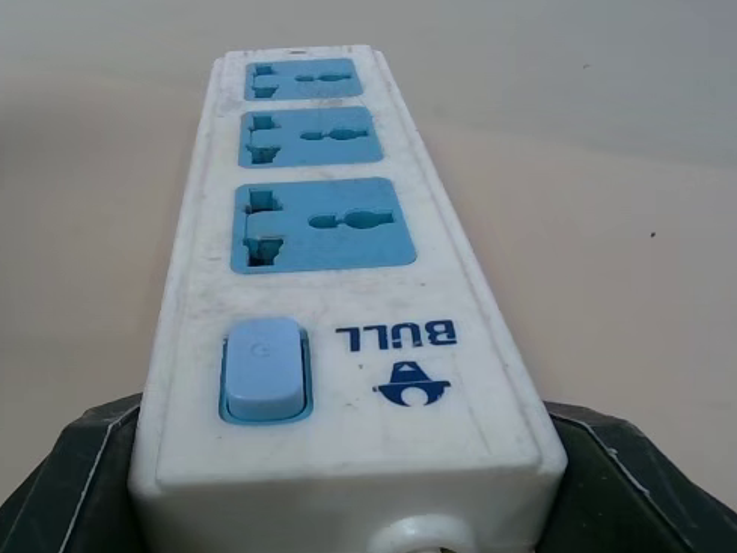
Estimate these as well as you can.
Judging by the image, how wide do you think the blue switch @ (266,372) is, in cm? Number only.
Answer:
1.1
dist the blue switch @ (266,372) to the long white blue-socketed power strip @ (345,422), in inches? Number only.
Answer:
0.5
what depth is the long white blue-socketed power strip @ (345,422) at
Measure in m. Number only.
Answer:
0.077
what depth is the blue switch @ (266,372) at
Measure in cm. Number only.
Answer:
7.9
